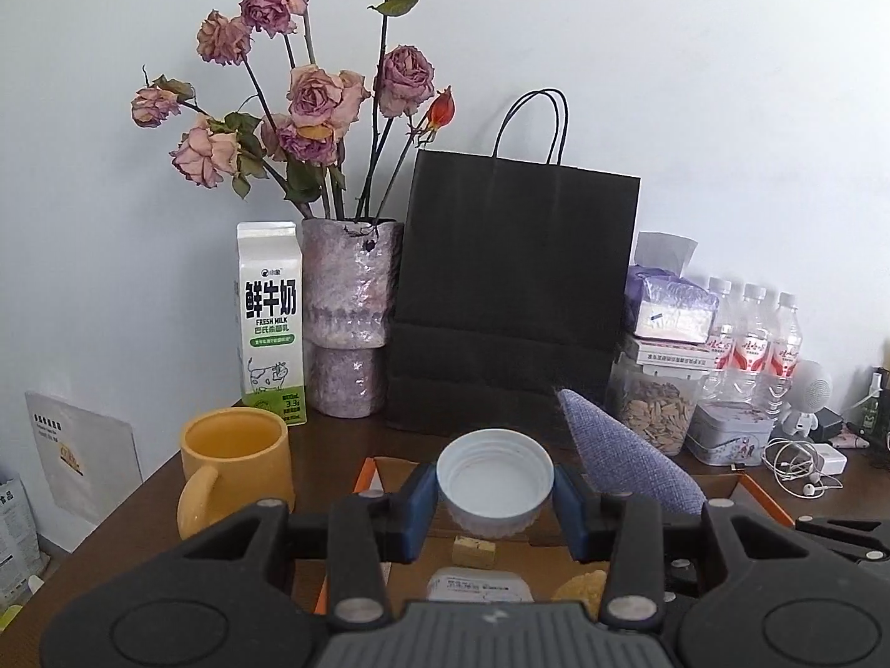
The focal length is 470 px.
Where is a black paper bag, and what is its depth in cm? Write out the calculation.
Position in the image: (515, 253)
Edge pixels: (402, 248), (625, 279)
Size in the image = √((625 - 402)² + (279 - 248)²) = 225 px
Actual size ≈ 24.7 cm
Distance from the camera = focal length · actual size / size in the image = 470 · 24.7 / 225 = 51.6 cm
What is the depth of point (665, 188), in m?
0.573
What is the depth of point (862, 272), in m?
0.597
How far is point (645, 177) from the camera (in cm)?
57.0
